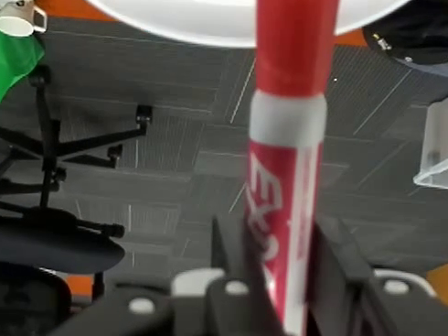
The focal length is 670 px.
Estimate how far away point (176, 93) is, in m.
2.266
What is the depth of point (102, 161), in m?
2.780
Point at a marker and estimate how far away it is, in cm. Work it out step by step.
Location: (290, 119)
Edge pixels: (248, 144), (321, 152)
Size in pixels = √((321 − 248)² + (152 − 144)²) = 73 px
Real size ≈ 1.6 cm
Distance = focal length × real size / size in pixels = 670 × 1.6 / 73 = 14.7 cm
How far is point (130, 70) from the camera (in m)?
2.118
